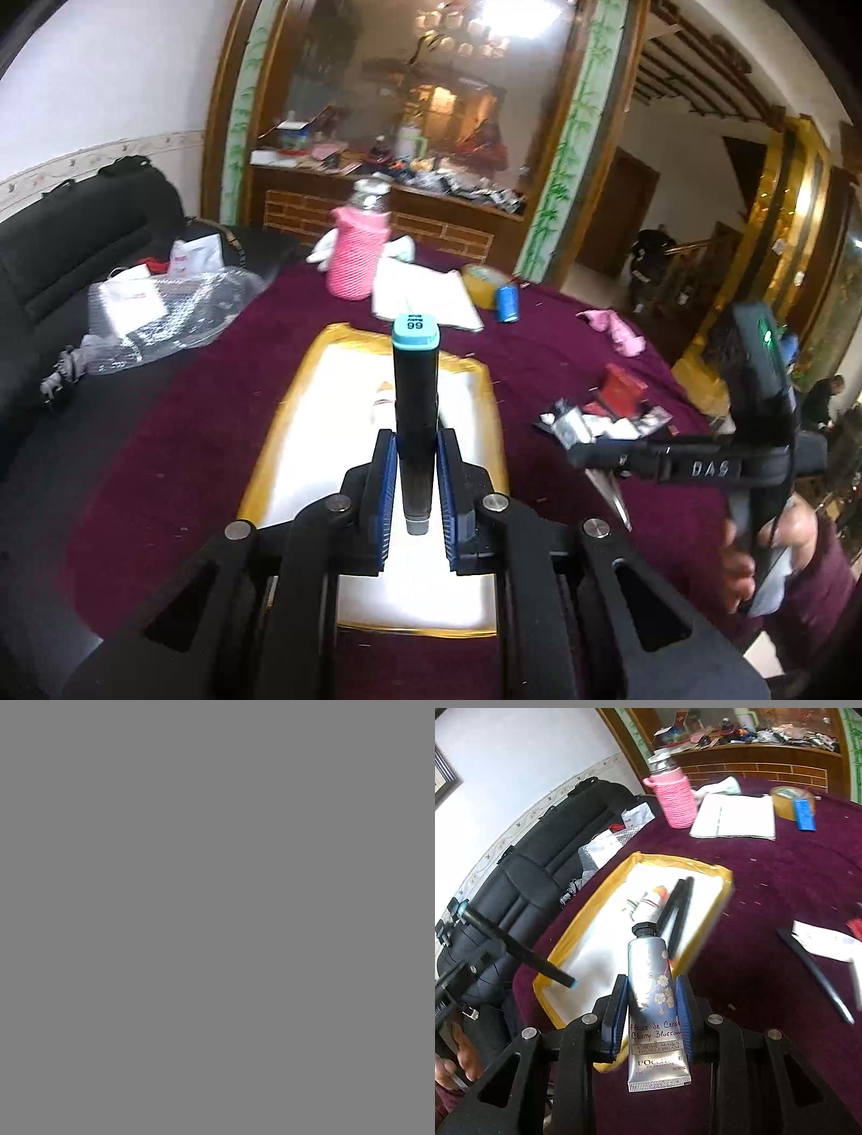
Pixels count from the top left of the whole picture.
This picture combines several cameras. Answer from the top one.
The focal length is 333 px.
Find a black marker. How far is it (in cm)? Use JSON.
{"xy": [416, 397], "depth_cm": 10.0}
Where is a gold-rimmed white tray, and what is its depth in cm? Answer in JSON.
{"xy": [487, 387], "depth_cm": 35.2}
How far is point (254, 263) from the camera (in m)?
1.035
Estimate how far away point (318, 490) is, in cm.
24.6
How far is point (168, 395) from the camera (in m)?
0.272
